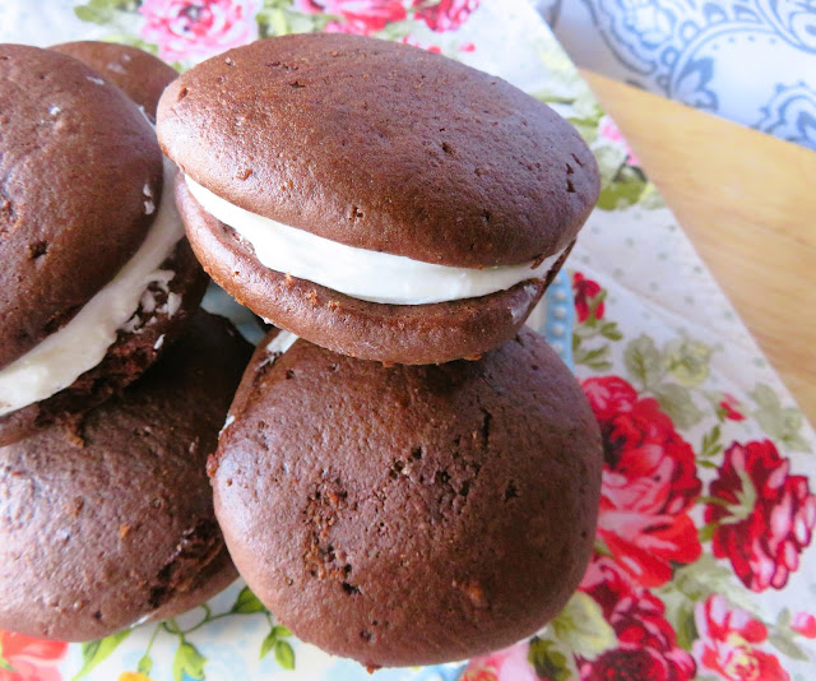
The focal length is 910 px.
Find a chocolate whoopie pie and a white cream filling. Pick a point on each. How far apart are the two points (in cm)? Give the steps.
Chocolate whoopie pie: pixel (375, 194), depth ≈ 14.3 cm
White cream filling: pixel (362, 262), depth ≈ 15.0 cm
Gap in the image plane ≈ 1.0 cm
Depth gap = 15.0 − 14.3 = 0.7 cm
Total distance = √(gap in the image plane² + depth gap²) = √(1.0² + 0.7²) = 1.2 cm
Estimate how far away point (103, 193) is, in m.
0.167
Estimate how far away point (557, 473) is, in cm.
17.8
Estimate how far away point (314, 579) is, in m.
0.167
